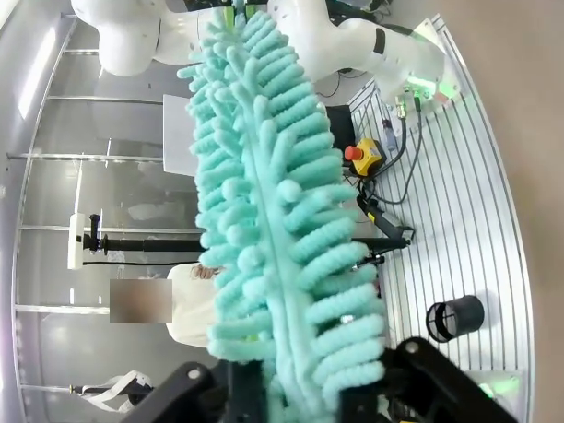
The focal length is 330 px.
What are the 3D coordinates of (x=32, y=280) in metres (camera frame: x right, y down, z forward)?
(-2.005, 0.548, 2.089)

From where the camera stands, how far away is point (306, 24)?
518 mm

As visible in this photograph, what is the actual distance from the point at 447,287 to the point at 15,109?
10.986ft

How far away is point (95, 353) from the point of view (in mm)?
2126

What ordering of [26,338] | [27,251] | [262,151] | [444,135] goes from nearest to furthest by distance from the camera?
[262,151]
[444,135]
[26,338]
[27,251]

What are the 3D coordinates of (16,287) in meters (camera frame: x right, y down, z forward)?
(-2.147, 0.601, 2.006)

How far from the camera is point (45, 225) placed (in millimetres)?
2259

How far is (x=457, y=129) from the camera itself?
0.642 m

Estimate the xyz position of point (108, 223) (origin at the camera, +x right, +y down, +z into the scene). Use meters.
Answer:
(-1.462, 0.098, 2.531)

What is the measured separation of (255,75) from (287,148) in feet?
0.196

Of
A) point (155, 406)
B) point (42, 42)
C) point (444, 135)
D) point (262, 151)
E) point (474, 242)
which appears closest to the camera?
point (155, 406)

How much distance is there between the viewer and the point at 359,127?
39.49 inches

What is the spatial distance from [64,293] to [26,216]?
2.440ft

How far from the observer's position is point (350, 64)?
2.018ft

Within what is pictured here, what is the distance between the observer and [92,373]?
6.781ft

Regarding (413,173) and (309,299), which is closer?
(309,299)

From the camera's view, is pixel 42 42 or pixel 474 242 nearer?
pixel 474 242

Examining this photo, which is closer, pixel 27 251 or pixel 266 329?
pixel 266 329

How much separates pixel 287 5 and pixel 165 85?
9.835 feet

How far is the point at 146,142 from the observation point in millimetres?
2888

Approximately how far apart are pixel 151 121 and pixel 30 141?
123.1 cm

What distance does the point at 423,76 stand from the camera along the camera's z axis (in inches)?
25.75

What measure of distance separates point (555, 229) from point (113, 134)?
319.9 centimetres
